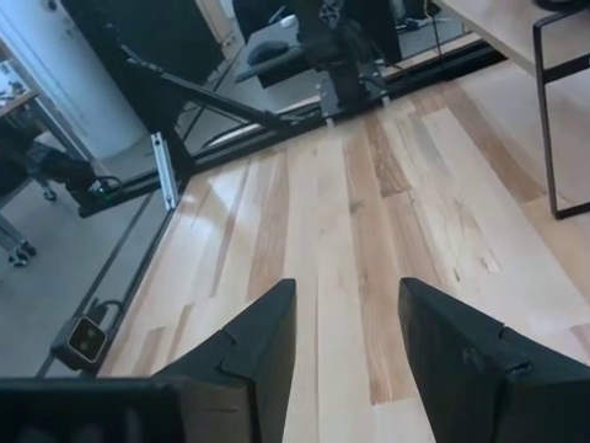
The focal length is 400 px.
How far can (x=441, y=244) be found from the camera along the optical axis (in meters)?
0.40

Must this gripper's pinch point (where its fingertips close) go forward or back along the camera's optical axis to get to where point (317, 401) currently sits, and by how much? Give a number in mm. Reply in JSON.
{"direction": "forward", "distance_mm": 217}

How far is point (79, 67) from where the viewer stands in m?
3.67

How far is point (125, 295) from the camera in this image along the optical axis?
1.882ft

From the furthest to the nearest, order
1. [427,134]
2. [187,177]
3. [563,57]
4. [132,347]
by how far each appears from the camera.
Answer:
[187,177] → [427,134] → [132,347] → [563,57]

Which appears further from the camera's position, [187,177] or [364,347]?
[187,177]

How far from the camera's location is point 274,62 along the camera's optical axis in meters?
1.03

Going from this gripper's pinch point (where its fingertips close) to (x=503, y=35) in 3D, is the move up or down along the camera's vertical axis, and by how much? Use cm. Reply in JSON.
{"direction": "up", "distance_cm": 19.1}

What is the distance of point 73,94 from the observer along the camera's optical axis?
12.218 feet

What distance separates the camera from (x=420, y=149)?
0.55 meters

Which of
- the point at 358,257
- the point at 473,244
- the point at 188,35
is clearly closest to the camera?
the point at 473,244

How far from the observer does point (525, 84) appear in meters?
0.57

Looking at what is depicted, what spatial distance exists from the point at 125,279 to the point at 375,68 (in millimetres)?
598

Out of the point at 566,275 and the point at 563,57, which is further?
the point at 566,275

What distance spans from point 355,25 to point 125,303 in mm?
561

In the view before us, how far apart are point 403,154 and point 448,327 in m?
0.51

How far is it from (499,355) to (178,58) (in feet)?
14.18

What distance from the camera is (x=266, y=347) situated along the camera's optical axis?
6.8cm

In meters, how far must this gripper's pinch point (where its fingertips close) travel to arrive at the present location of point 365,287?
0.30

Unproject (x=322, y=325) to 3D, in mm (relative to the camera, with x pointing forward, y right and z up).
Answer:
(385, 27, -101)

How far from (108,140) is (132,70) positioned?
3668 millimetres

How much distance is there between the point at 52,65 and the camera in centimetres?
358.0

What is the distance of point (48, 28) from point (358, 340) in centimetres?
419.2

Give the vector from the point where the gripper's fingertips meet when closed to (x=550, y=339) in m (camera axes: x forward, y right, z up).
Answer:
(0.175, 0.173, -0.067)

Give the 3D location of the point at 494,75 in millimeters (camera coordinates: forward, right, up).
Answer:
(625, 321, 234)

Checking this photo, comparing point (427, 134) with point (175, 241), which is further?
point (175, 241)

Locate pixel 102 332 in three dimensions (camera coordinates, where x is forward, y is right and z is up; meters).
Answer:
(0.499, -0.238, -0.138)
